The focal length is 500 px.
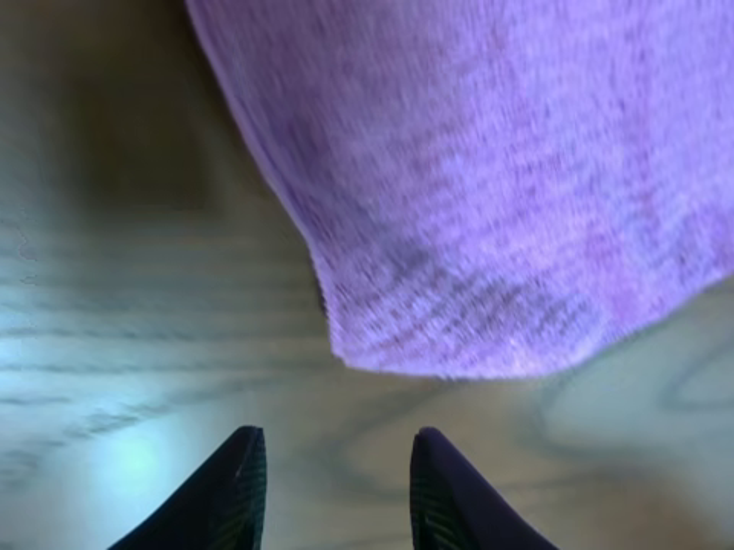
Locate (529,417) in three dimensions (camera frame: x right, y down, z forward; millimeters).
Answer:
(71, 63, 223)

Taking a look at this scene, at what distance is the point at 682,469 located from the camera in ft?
0.98

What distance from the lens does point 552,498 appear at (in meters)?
0.25

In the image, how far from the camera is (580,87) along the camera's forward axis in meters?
0.18

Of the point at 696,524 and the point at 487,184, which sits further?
the point at 696,524

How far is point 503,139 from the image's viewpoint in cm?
17.1

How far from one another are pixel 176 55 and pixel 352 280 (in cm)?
7.9

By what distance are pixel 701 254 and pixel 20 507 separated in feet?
0.93

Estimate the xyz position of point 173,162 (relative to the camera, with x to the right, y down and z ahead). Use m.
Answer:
(-0.050, -0.029, 0.126)

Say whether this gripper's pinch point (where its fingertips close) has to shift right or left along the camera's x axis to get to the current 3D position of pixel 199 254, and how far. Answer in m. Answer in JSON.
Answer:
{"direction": "left", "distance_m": 0.040}

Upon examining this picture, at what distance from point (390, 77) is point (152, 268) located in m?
0.09

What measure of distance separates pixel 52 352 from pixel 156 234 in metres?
0.04

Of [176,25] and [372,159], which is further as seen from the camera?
[372,159]

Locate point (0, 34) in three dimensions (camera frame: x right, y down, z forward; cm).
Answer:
(-8.0, -5.3, 10.2)

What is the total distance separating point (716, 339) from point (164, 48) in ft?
0.97

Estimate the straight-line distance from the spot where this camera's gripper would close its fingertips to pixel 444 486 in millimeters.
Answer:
31

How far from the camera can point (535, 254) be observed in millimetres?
192

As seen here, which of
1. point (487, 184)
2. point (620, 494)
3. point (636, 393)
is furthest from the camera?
point (620, 494)

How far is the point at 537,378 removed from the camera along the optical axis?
0.712ft

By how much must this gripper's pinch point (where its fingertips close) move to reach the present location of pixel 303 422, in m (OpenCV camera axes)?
(-0.015, 0.017, 0.074)

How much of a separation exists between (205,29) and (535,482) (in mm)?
231

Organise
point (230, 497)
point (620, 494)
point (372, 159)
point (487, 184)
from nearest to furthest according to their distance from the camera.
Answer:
point (230, 497)
point (372, 159)
point (487, 184)
point (620, 494)

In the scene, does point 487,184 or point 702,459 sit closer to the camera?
point 487,184

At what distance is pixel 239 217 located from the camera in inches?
5.45

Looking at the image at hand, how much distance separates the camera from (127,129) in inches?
4.68

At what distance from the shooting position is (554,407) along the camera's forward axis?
0.749ft

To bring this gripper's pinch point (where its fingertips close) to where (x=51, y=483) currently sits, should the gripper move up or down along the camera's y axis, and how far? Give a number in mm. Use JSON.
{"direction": "down", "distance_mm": 26}
